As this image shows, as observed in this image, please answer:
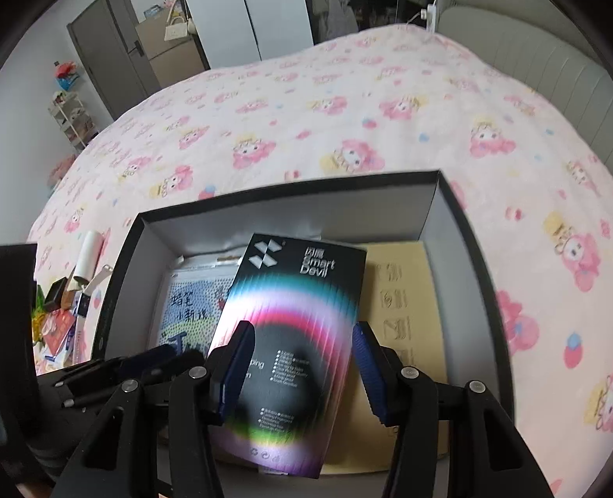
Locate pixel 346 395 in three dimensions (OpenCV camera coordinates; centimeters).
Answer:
(3.1, 11.1, 15.7)

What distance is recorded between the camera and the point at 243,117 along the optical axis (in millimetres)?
476

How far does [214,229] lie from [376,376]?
0.669 ft

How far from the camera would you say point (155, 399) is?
0.059 m

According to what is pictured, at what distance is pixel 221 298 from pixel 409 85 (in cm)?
53.0

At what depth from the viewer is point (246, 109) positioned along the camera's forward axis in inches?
19.72

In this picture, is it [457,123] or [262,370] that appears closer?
[262,370]

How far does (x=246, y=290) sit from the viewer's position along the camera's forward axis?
186 mm

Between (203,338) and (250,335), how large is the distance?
0.114m

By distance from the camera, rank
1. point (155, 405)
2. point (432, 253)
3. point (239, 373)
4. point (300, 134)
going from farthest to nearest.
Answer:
point (300, 134) → point (432, 253) → point (239, 373) → point (155, 405)

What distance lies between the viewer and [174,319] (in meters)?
0.207

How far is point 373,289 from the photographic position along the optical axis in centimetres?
20.9

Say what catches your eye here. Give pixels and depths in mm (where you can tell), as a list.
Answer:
- black container [291,189]: 190 mm
- white roll [88,258]
- pink cartoon blanket [345,114]: 410 mm
- dark door [107,67]
- small shelf [72,118]
- tan box [396,301]: 200 mm

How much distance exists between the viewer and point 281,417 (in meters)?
0.131

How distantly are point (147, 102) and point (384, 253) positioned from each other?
1.308 metres

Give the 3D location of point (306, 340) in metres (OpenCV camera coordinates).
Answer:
(0.000, 0.064, 0.160)

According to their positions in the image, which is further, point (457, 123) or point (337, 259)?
point (457, 123)

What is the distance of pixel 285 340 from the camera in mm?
161
